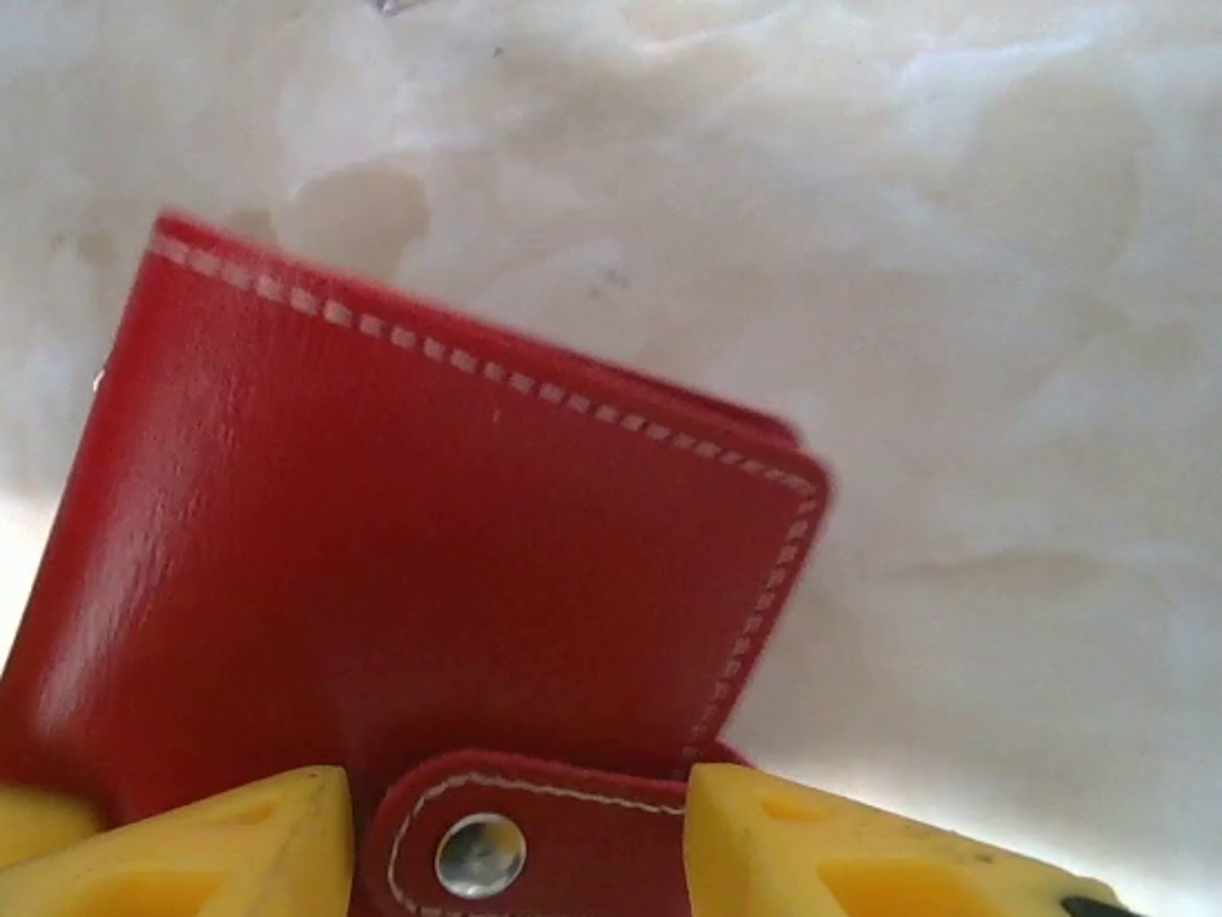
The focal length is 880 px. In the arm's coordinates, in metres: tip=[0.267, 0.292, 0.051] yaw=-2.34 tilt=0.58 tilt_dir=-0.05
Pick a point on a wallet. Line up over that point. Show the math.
Wallet: pixel (415, 545)
Going straight down, the gripper lands at: (519, 807)
Error right in the picture ~ -0.007 m
Error up in the picture ~ 0.028 m
Picture right, in the arm's axes = (cos(yaw), sin(yaw)) = (cos(-2.34), sin(-2.34)) = (-0.696, -0.718)
Picture up, in the arm's axes = (-sin(yaw), cos(yaw)) = (0.718, -0.696)
Move = error right * picture right + error up * picture up = -0.007 * (-0.696, -0.718) + 0.028 * (0.718, -0.696) = (0.025, -0.014) m
Target = tip + move = (0.267, 0.292) + (0.025, -0.014) = (0.292, 0.278) m
Length of the move = sqrt(0.025**2 + (-0.014)**2) = 0.029 m
Lined up before the move (within 0.02 m)? 0.029 >= 0.02, so no
